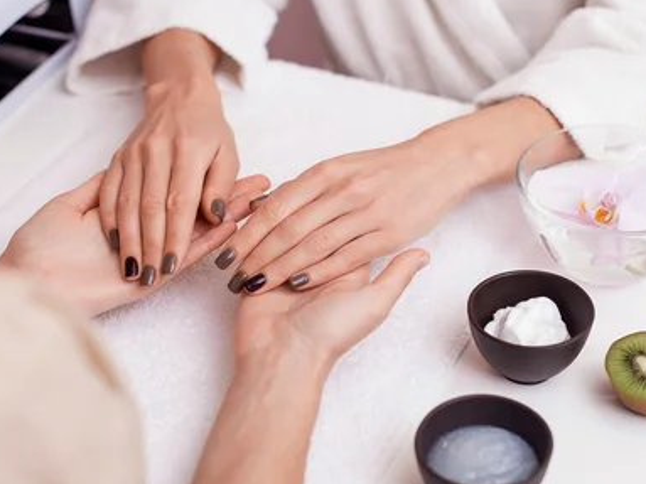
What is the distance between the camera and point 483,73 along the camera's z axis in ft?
3.99

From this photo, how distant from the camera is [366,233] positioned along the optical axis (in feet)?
2.98

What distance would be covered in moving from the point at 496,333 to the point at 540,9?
50 cm

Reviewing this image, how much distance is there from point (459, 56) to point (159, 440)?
2.07ft

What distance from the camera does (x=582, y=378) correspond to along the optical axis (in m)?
0.80

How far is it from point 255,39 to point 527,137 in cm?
32

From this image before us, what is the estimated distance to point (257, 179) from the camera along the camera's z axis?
945mm

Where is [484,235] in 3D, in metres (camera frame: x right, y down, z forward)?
(0.14, -0.01, 0.95)

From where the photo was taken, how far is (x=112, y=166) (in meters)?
0.96

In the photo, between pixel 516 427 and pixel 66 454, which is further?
pixel 516 427

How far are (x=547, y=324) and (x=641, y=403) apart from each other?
0.09 m

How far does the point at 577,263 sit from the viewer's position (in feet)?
2.86

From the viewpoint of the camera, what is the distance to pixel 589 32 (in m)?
1.07

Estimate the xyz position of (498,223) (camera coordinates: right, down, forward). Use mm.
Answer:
(155, -16, 964)

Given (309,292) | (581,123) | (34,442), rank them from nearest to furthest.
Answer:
(34,442) < (309,292) < (581,123)

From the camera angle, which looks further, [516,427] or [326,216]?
[326,216]

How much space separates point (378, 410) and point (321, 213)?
19cm

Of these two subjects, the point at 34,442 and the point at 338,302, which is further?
the point at 338,302

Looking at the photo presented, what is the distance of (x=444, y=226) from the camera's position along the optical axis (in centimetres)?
96

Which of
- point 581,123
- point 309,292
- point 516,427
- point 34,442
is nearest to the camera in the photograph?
point 34,442

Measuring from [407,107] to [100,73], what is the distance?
33cm

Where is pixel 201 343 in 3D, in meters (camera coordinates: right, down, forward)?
(-0.09, 0.08, 0.84)

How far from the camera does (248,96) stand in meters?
1.14
